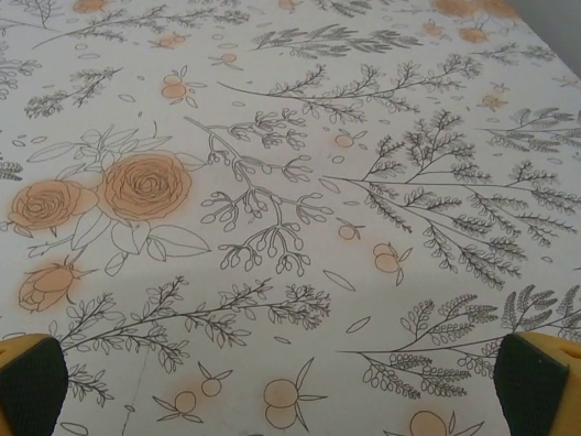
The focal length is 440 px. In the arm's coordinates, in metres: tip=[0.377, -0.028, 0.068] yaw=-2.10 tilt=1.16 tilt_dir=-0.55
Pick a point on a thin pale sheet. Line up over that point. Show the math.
Thin pale sheet: pixel (278, 174)
Spot straight below the gripper: (272, 420)
Offset right in the image ≈ 0.002 m
Offset up in the image ≈ 0.104 m
Image right, in the arm's axes = (cos(yaw), sin(yaw)) = (cos(-2.10), sin(-2.10)) = (-0.505, -0.863)
Image up, in the arm's axes = (-sin(yaw), cos(yaw)) = (0.863, -0.505)
Move = offset right × image right + offset up × image up = 0.002 × (-0.505, -0.863) + 0.104 × (0.863, -0.505) = (0.089, -0.054) m
Goal = tip + move = (0.377, -0.028) + (0.089, -0.054) = (0.466, -0.082) m
Distance to move = √(0.089² + (-0.054)²) = 0.104 m
Lined up to begin with (within 0.02 m)? 0.104 ≥ 0.02, so no
